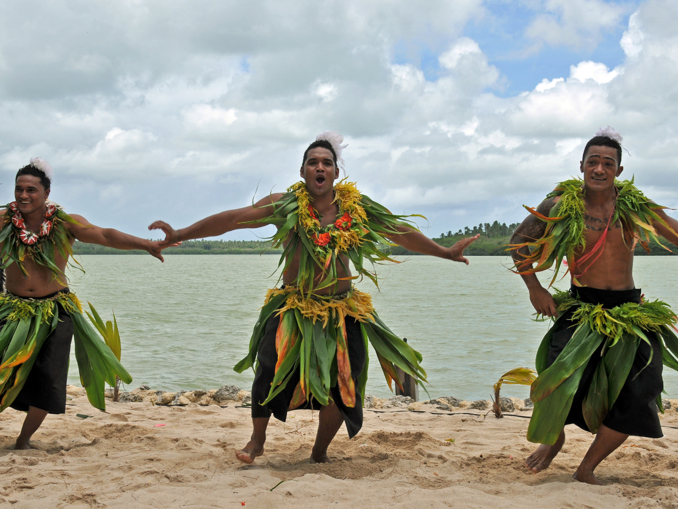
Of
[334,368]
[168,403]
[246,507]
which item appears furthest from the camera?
[168,403]

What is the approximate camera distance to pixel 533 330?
13.6 meters

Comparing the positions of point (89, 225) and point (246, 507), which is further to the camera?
point (89, 225)

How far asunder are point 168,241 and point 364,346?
4.68 ft

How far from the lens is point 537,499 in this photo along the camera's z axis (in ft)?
9.86

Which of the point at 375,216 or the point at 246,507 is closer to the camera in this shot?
the point at 246,507

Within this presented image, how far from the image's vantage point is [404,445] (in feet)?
13.5

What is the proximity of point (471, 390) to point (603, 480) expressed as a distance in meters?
4.14

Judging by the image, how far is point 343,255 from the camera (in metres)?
3.62

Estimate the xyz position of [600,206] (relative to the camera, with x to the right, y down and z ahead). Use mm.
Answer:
(1571, -290, 3664)

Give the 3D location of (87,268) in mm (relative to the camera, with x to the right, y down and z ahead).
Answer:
(-23578, 1303, 56057)

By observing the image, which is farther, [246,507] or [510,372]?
[510,372]

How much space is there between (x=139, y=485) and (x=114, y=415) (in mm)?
1956

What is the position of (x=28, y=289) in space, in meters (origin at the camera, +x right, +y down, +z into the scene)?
(-2.04, 0.23, 3.94)

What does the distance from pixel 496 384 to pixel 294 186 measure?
1.99m

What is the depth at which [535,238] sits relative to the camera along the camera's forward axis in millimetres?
3746

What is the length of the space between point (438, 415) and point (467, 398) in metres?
2.16

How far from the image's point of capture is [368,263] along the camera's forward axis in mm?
3763

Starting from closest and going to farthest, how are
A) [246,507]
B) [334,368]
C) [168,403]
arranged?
1. [246,507]
2. [334,368]
3. [168,403]

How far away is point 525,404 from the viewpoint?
19.2 ft

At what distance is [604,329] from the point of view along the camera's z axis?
3.39 m

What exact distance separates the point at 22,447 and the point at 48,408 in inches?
15.5

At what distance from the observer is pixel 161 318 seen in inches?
601
